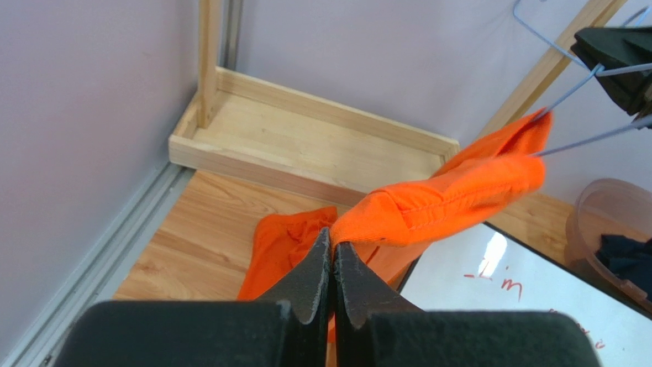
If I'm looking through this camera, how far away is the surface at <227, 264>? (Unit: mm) 546 millimeters
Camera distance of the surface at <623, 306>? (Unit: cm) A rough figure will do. 44 centimeters
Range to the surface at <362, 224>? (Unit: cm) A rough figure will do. 15 centimeters
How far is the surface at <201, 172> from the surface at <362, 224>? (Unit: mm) 550 millimeters
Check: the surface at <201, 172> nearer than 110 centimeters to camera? yes
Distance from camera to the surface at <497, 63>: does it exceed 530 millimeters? yes
